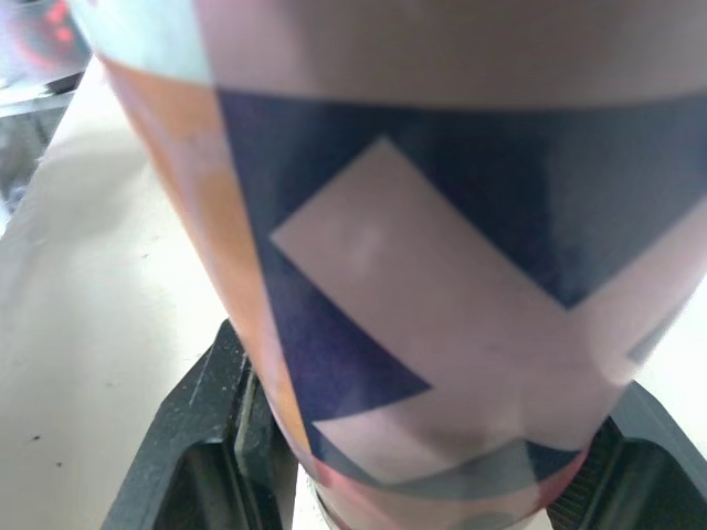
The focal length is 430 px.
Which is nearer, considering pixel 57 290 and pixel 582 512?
pixel 582 512

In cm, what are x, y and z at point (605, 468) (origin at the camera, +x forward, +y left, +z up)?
(6.1, -3.5, -2.9)

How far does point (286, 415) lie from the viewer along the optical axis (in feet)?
0.185

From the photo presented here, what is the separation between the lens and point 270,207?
41 mm

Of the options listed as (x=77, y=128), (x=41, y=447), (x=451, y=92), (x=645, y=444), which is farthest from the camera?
(x=77, y=128)

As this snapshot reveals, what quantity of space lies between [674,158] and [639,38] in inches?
0.50

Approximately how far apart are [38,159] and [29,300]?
13.4cm

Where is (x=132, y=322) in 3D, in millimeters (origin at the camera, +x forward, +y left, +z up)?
(181, 94, -24)

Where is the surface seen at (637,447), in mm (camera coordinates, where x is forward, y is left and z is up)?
(59, -39, -25)

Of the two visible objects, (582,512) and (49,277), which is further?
(49,277)

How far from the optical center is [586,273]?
4.3cm

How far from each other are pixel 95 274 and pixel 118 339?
4.7 cm

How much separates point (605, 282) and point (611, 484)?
35 mm

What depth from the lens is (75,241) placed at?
0.221 metres

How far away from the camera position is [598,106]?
34mm

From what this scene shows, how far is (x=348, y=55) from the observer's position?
0.106ft

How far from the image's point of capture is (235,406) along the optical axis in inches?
2.42

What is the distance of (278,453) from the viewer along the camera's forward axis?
6.3 centimetres

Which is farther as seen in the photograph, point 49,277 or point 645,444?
point 49,277

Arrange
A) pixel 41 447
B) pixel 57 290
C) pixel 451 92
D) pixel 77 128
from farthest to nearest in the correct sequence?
pixel 77 128 → pixel 57 290 → pixel 41 447 → pixel 451 92

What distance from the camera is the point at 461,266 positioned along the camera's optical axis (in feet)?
0.134

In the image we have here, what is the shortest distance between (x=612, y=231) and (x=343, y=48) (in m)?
0.030

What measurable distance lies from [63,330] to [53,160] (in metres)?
0.155
